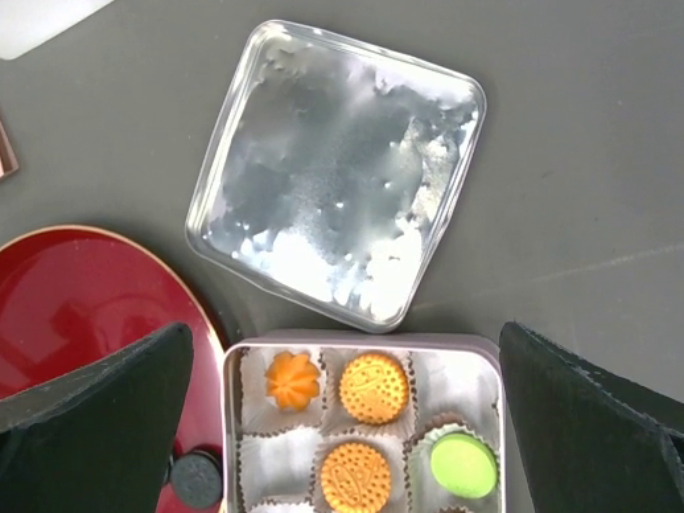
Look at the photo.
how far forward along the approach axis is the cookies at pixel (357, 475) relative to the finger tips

About 33 mm.

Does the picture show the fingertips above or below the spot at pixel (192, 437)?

Above.

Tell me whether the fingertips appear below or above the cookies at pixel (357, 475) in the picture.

Above.

